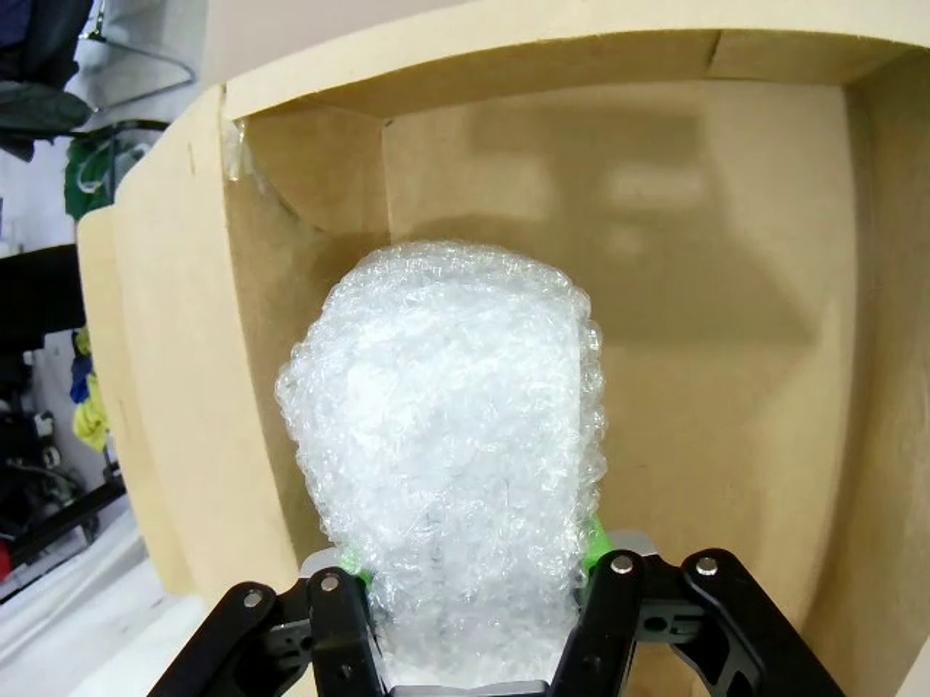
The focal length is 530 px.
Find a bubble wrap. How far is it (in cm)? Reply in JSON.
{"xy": [441, 388], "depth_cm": 9.8}
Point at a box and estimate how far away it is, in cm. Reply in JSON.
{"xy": [715, 159], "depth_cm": 16.1}
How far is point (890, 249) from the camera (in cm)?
13.3
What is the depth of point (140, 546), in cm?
136.9
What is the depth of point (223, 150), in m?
0.113
